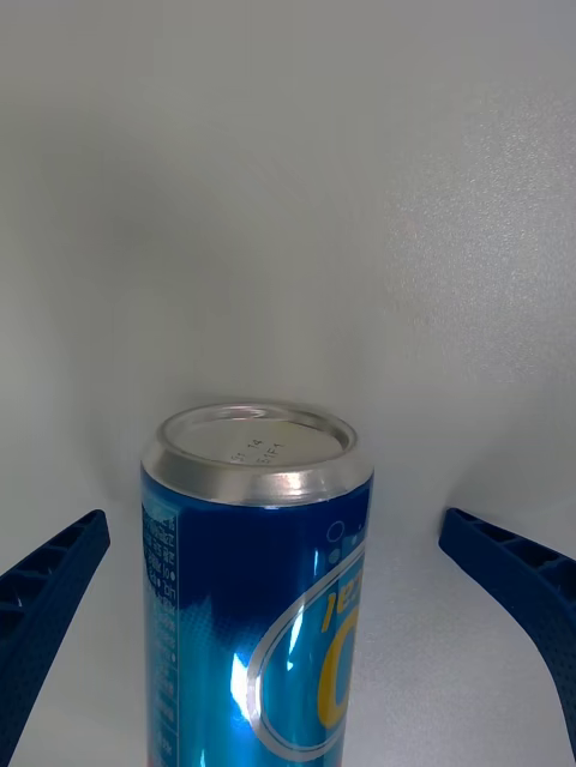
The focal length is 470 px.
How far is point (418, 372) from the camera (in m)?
0.126
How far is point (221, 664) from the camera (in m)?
0.094
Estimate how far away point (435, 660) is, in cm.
14.3
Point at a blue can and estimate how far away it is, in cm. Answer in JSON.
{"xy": [258, 586], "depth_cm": 8.9}
